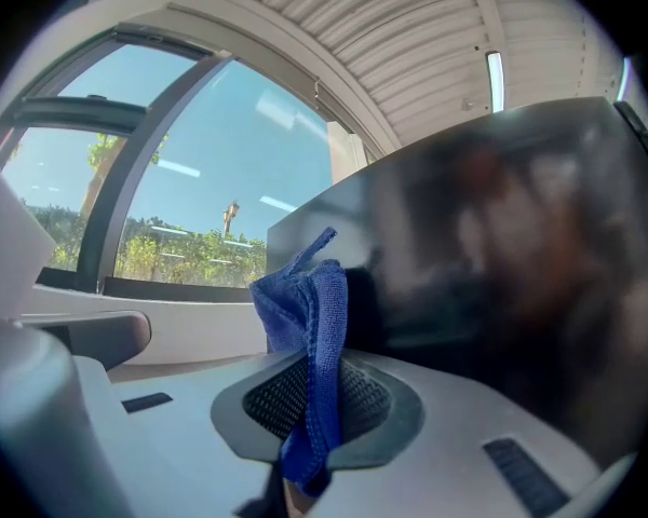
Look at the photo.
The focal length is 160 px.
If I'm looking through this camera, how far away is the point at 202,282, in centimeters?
62.1
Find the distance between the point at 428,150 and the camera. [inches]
3.1
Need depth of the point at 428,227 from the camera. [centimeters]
7.7
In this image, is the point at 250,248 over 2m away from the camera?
Nope.
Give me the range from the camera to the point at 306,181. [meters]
1.164
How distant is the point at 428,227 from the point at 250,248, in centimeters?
80.2
